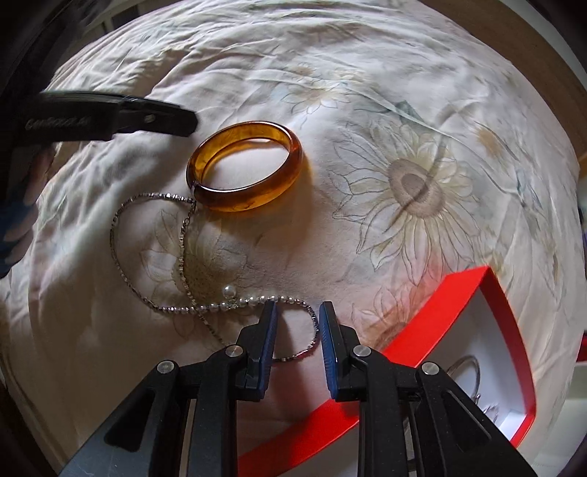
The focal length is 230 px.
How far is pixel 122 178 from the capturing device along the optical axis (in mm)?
130

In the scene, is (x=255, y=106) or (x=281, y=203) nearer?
(x=281, y=203)

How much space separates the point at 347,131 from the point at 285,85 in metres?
0.081

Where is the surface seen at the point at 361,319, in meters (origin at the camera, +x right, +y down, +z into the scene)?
(0.035, 0.039, 0.120)

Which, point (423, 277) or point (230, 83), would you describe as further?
point (230, 83)

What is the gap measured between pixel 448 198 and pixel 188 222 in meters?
0.186

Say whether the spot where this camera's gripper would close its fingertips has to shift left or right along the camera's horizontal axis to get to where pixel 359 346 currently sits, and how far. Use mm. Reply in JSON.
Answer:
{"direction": "right", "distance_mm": 22}

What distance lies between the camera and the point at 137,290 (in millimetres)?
112

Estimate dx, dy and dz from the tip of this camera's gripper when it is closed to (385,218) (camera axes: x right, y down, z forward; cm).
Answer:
(5.3, -5.6, 0.6)

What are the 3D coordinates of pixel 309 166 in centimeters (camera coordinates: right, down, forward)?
(0.6, -5.2, 13.3)

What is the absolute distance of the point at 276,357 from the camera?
0.372ft

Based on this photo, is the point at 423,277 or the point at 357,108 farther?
the point at 357,108

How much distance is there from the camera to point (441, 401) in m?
0.046

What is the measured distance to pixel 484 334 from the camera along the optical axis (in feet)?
0.362

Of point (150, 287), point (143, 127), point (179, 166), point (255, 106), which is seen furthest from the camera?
point (255, 106)

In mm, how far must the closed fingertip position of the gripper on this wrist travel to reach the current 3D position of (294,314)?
10

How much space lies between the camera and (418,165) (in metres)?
0.151

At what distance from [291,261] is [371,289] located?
0.049 m

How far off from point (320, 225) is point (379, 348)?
8.0 centimetres

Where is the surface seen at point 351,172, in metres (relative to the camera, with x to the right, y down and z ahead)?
(0.034, -0.050, 0.139)

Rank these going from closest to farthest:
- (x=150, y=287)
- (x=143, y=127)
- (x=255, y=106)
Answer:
1. (x=143, y=127)
2. (x=150, y=287)
3. (x=255, y=106)

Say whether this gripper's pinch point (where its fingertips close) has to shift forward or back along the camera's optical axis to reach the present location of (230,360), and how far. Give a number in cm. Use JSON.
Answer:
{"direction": "back", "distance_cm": 5.9}

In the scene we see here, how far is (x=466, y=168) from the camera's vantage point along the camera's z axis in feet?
0.533

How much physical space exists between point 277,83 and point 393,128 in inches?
4.34

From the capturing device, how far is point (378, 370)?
6.3cm

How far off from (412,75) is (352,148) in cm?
21.0

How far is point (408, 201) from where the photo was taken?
140 millimetres
